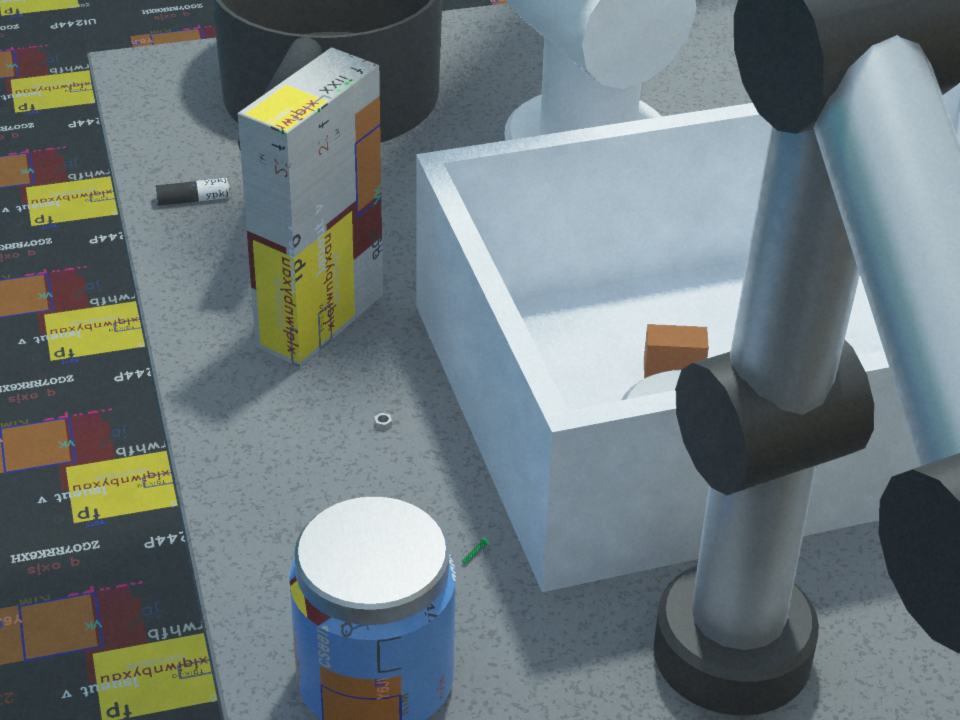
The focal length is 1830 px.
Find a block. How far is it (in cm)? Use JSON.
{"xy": [673, 347], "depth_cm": 112.3}
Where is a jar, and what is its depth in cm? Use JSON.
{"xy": [373, 612], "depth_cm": 86.9}
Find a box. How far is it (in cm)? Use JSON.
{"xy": [313, 204], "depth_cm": 108.7}
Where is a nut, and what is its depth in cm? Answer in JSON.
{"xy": [383, 418], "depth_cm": 111.1}
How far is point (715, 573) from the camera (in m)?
0.91
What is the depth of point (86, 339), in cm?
229.4
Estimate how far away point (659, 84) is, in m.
1.41
